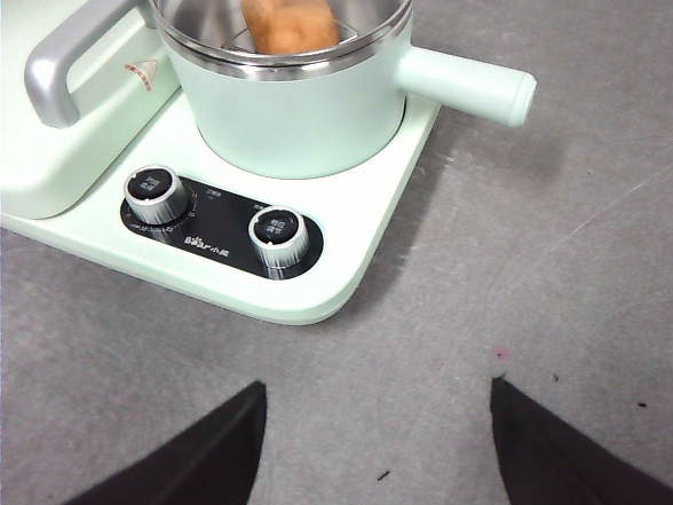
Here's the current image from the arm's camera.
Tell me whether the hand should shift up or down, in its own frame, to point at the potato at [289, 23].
The gripper should go up.

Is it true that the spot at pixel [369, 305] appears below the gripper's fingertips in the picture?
No.

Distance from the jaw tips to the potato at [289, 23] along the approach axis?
The potato at [289, 23]: 0.235 m.

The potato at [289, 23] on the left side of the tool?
Yes.

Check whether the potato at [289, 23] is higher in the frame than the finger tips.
Yes.

